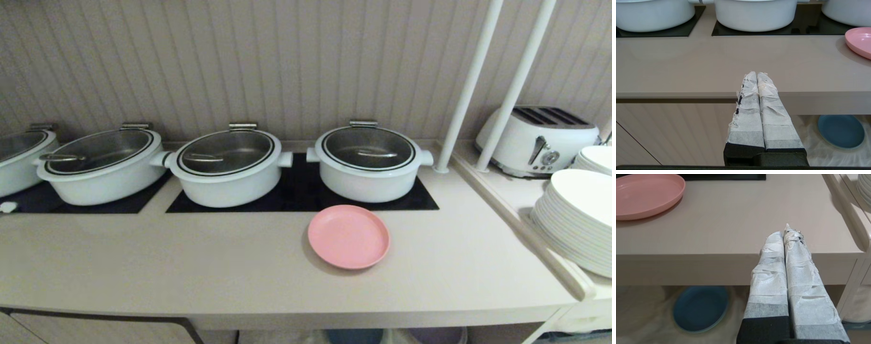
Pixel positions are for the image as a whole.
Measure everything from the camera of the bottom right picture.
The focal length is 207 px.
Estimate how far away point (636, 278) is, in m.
0.353
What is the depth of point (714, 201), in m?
0.415
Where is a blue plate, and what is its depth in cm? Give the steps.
Position in the image: (700, 308)
Edge pixels: (673, 309), (726, 309)
Size in pixels = 726 - 673 = 53 px
Real size ~ 18.4 cm
Depth = focal length * real size / size in pixels = 207 * 18.4 / 53 = 71.9 cm
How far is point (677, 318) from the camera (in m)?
0.668
